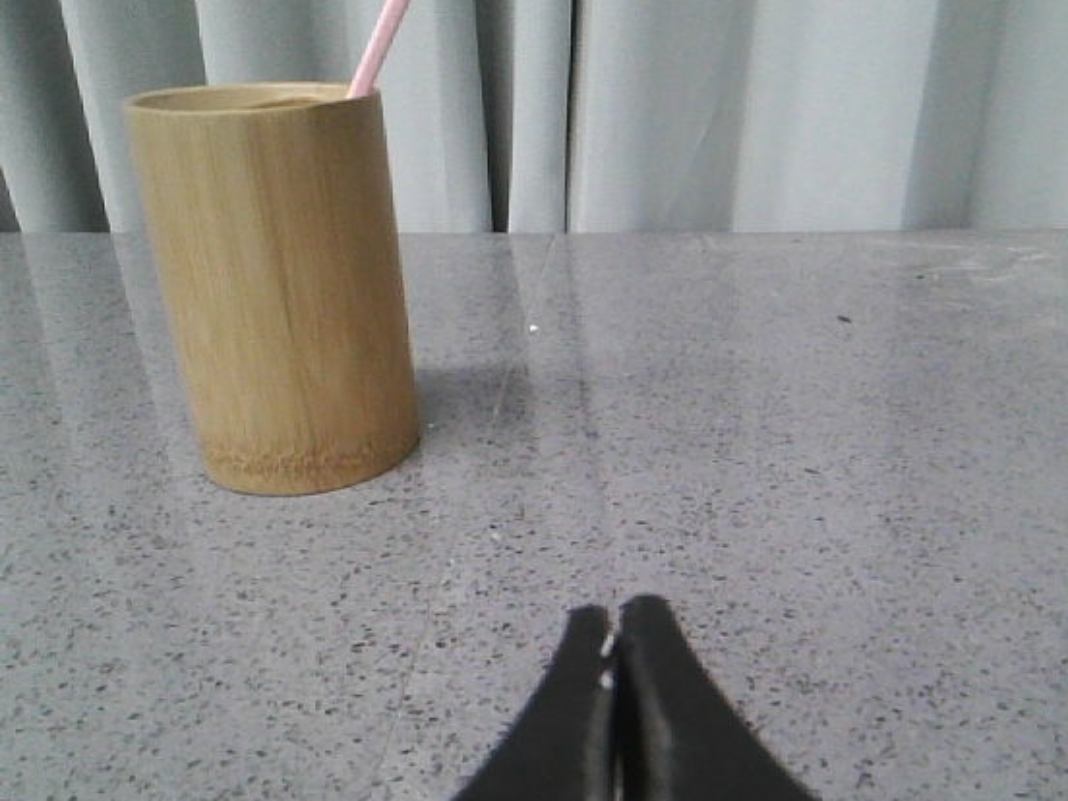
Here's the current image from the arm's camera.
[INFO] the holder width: 7.6 centimeters
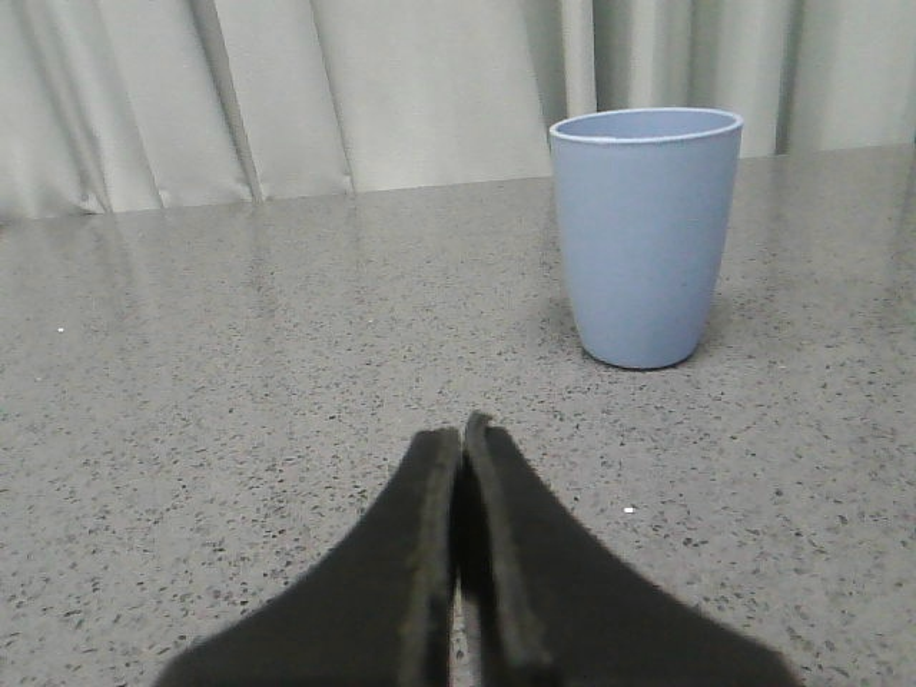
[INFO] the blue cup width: 6.9 centimeters
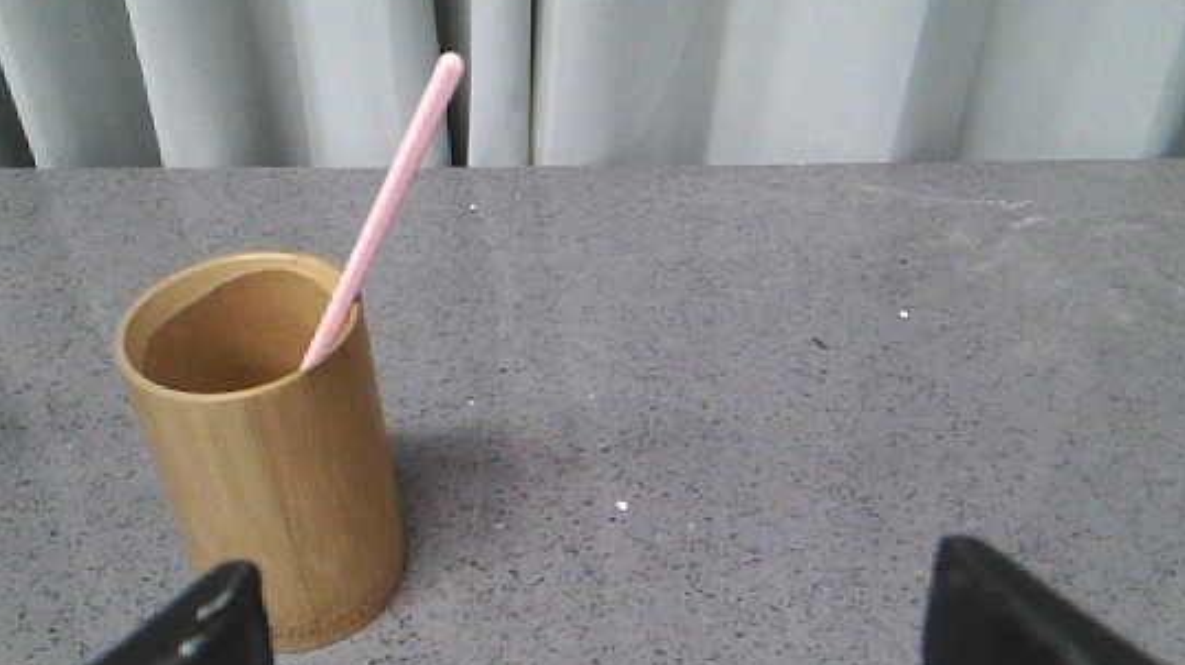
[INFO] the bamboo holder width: 7.4 centimeters
